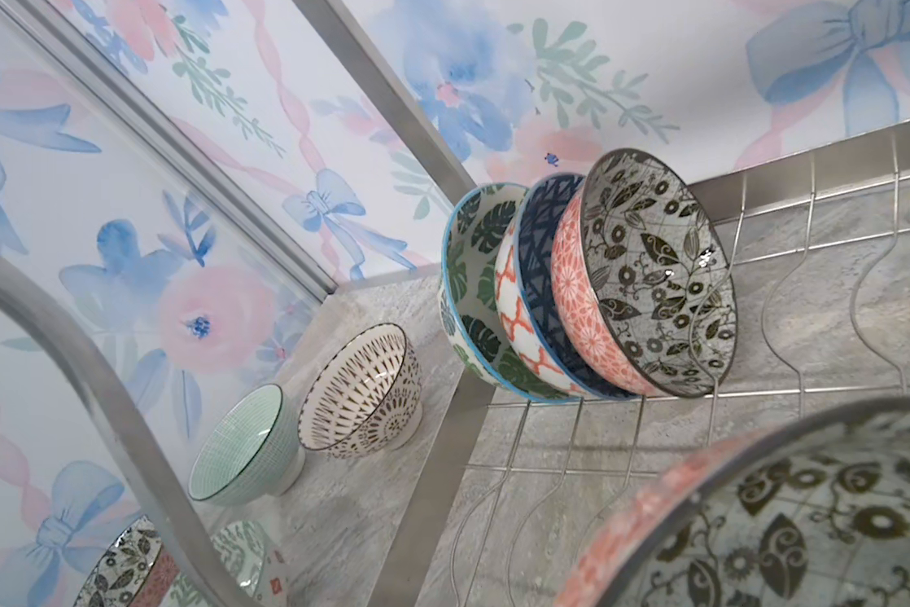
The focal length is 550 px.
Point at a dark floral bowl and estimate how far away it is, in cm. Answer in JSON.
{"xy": [656, 261], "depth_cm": 31.7}
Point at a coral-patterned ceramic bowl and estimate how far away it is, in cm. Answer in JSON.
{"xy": [526, 299], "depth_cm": 24.9}
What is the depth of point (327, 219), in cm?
67.5
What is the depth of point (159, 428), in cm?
65.1
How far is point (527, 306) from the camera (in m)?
0.249
